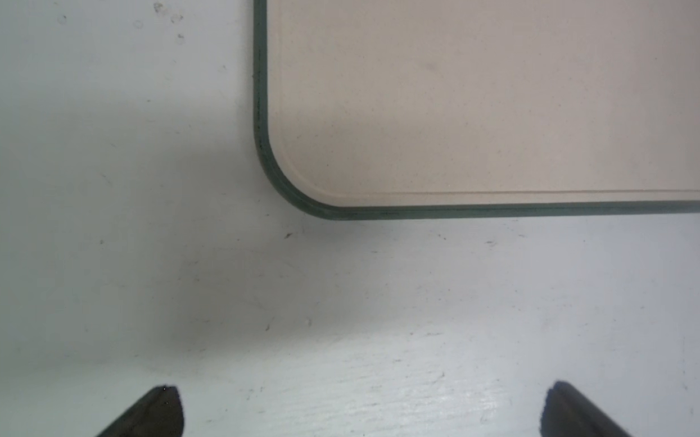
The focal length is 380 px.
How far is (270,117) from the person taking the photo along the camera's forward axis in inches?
6.18

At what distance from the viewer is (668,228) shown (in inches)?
7.83

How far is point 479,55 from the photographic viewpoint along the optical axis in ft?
0.577

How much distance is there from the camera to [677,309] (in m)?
0.200

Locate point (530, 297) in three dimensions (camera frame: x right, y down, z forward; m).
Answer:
(0.088, 0.035, 0.183)

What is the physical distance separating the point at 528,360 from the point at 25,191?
221mm

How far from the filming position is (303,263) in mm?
162

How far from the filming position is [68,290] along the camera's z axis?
0.479ft

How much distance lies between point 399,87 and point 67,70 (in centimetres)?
13.3

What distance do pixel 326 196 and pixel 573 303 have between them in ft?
0.439

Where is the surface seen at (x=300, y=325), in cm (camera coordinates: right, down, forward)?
(-2.0, 4.1, 16.2)

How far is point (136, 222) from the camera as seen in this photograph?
150 mm

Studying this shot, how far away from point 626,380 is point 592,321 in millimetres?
35

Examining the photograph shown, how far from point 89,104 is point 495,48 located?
0.178m

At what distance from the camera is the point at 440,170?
0.567 ft

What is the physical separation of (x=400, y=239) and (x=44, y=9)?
0.539 ft

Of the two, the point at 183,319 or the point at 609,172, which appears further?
the point at 609,172

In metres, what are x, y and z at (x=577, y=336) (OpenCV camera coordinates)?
(0.114, 0.054, 0.188)

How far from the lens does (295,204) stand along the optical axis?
160mm

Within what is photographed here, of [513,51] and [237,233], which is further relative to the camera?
[513,51]

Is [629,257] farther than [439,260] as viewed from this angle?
Yes
